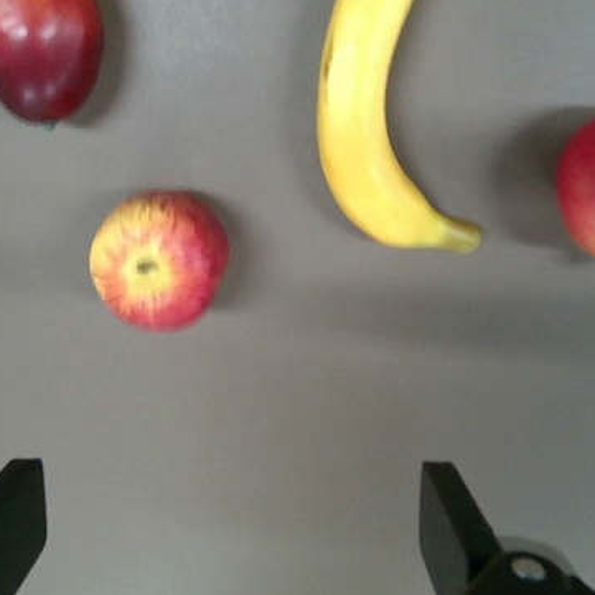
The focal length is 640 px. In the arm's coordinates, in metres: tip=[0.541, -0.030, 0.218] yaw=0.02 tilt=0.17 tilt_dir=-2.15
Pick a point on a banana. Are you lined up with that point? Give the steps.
Banana: at (374, 66)
Spot straight below the gripper: (291, 271)
Error right in the picture ≈ 0.045 m
Error up in the picture ≈ 0.115 m
Picture right, in the arm's axes = (cos(yaw), sin(yaw)) = (cos(0.02), sin(0.02)) = (1.000, 0.020)
Picture up, in the arm's axes = (-sin(yaw), cos(yaw)) = (-0.020, 1.000)
Move = error right × picture right + error up × picture up = 0.045 × (1.000, 0.020) + 0.115 × (-0.020, 1.000) = (0.043, 0.116) m
Target = tip + move = (0.541, -0.030) + (0.043, 0.116) = (0.584, 0.086) m
Length of the move = √(0.043² + 0.116²) = 0.124 m
Lined up (within 0.02 m)? 0.124 ≥ 0.02, so no
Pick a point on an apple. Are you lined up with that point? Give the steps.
Apple: at (159, 259)
Spot straight below the gripper: (291, 271)
Error right in the picture ≈ -0.063 m
Error up in the picture ≈ 0.022 m
Picture right, in the arm's axes = (cos(yaw), sin(yaw)) = (cos(0.02), sin(0.02)) = (1.000, 0.020)
Picture up, in the arm's axes = (-sin(yaw), cos(yaw)) = (-0.020, 1.000)
Move = error right × picture right + error up × picture up = -0.063 × (1.000, 0.020) + 0.022 × (-0.020, 1.000) = (-0.063, 0.021) m
Target = tip + move = (0.541, -0.030) + (-0.063, 0.021) = (0.478, -0.009) m
Length of the move = √((-0.063)² + 0.021²) = 0.066 m
Lined up (within 0.02 m)? 0.066 ≥ 0.02, so no
